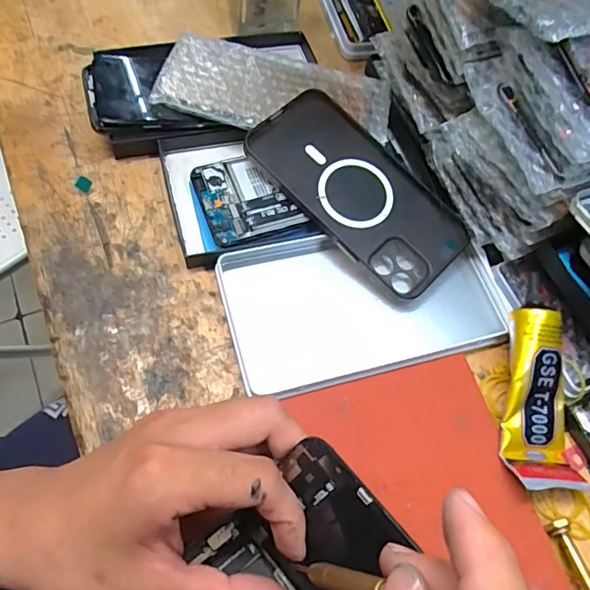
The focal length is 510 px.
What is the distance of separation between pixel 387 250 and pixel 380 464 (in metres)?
0.144

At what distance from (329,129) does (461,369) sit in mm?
193

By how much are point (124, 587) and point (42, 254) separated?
218 mm

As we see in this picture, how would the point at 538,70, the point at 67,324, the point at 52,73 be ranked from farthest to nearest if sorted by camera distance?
the point at 52,73
the point at 67,324
the point at 538,70

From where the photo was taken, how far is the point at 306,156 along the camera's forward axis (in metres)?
0.366

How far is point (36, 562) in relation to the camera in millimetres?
210

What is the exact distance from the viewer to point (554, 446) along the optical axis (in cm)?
31.0

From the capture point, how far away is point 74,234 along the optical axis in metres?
0.344

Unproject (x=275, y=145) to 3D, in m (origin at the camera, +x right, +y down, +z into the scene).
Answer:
(-0.014, -0.108, 0.365)

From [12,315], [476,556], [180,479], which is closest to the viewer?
[476,556]

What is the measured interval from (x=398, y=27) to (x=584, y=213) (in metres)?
0.194

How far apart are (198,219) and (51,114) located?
0.455 ft

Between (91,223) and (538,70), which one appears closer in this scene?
(538,70)

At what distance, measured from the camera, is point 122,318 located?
32.1 centimetres

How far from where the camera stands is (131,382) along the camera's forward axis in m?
0.304

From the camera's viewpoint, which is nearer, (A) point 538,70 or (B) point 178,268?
(A) point 538,70

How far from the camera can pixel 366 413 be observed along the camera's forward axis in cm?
30.4

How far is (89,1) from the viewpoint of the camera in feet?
1.458

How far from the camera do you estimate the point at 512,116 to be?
292 mm

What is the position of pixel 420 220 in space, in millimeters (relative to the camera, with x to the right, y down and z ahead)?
(90, -53, 362)

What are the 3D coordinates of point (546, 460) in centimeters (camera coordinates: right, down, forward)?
(15.1, 9.9, 30.3)

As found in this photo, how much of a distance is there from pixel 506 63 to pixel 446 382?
19.4 centimetres
